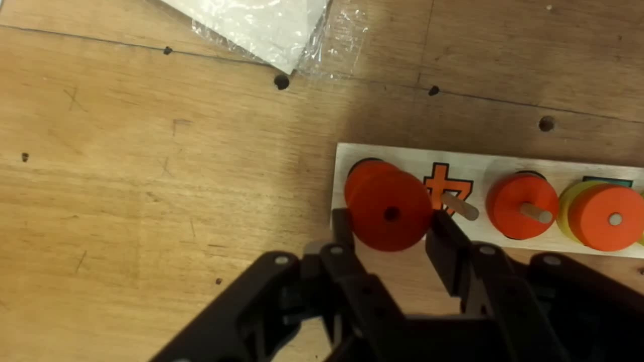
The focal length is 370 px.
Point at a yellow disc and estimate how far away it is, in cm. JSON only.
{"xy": [565, 204], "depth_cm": 21.4}
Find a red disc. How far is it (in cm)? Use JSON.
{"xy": [375, 211], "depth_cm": 16.6}
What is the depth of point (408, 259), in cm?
23.4
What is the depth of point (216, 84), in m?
0.220
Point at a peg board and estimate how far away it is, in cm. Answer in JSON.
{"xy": [473, 163], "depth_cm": 22.3}
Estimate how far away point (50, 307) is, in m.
0.247
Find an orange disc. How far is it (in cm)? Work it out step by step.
Position in the image: (598, 211)
Edges: (606, 183), (606, 251)
Span in pixels = 251 - 183 = 68 px
True span ≈ 3.6 cm
Distance from the camera = focal length * true span / span in pixels = 370 * 3.6 / 68 = 19.6 cm
